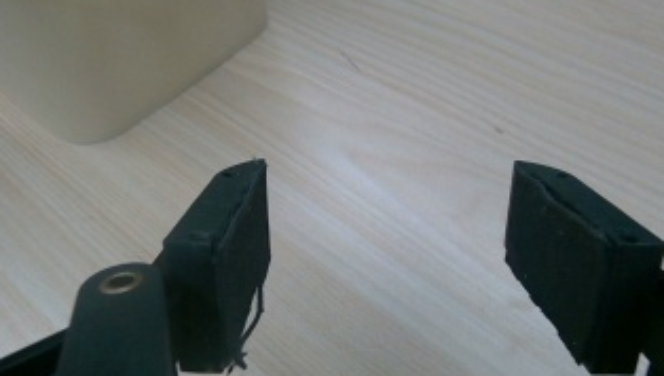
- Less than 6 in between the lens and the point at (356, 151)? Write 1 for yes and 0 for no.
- 0
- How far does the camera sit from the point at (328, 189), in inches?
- Roughly 8.3 in from the viewpoint.
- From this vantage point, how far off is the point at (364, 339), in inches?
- 6.8 in, roughly.
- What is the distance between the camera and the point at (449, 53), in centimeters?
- Close to 25.9 cm.
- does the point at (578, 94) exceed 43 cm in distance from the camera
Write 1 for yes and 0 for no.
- 0
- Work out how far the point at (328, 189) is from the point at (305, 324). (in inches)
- Looks like 2.4 in.
